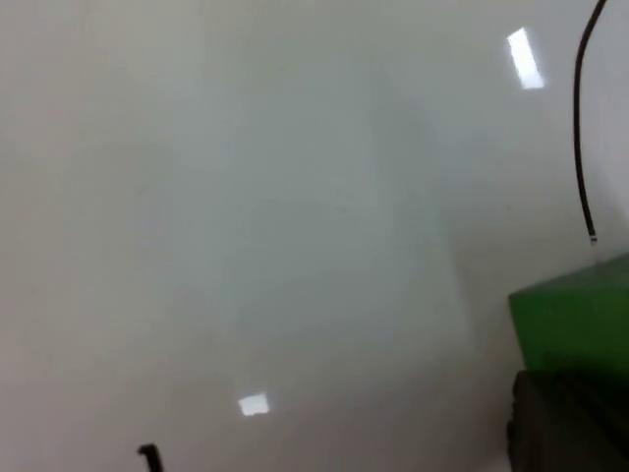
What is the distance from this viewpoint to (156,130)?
11.4 centimetres

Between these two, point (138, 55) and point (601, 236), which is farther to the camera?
point (601, 236)

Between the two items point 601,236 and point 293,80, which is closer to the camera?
point 293,80

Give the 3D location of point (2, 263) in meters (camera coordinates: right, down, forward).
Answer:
(-0.052, 0.003, 0.100)

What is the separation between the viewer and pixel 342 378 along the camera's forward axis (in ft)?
0.40

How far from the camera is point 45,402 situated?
0.10 m

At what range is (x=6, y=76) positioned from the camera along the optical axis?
0.10 metres

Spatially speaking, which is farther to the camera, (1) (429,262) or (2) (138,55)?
(1) (429,262)

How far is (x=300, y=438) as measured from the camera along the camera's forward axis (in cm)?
11.7

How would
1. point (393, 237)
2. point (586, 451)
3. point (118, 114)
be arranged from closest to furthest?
point (586, 451)
point (118, 114)
point (393, 237)

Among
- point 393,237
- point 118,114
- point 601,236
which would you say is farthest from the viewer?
point 601,236

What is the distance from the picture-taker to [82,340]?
104 mm

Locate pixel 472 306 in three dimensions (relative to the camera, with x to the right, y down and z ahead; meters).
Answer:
(0.035, 0.014, 0.138)

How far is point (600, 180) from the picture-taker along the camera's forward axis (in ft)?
0.53

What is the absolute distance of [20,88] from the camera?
0.347 ft

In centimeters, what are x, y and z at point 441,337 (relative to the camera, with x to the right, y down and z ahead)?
(2.7, 2.0, 13.3)

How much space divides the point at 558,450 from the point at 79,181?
3.51 inches

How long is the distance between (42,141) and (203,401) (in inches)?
2.13

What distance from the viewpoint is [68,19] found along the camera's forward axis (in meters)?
0.11

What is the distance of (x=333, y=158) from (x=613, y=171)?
0.08 m

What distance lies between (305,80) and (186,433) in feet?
0.25

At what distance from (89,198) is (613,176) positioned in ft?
0.43

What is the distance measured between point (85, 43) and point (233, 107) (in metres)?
0.03
